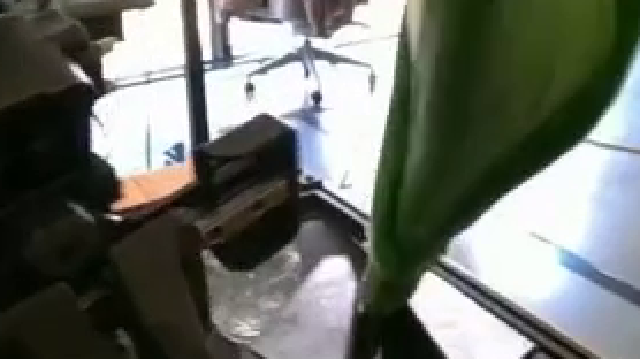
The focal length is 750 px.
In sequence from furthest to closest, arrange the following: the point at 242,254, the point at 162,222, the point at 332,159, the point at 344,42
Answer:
the point at 344,42, the point at 332,159, the point at 242,254, the point at 162,222

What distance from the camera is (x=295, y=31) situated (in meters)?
3.62

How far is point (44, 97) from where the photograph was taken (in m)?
0.20

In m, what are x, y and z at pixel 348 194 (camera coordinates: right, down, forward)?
(0.027, 0.014, 0.716)

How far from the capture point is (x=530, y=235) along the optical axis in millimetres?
2499

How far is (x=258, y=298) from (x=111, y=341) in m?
0.32

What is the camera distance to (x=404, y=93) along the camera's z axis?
80mm

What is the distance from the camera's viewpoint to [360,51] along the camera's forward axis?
380.5 centimetres

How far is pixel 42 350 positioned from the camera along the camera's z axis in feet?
0.64

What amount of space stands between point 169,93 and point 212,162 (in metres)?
3.24

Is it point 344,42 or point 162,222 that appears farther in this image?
point 344,42

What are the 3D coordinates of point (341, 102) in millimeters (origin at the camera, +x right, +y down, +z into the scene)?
(104, -372, 3594)

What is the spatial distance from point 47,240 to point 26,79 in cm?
4.8

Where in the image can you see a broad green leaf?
(505, 1)

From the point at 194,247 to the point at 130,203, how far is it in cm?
48.5

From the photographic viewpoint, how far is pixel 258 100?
354.8 centimetres

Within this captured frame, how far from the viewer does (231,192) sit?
0.26m

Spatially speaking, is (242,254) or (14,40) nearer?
(14,40)
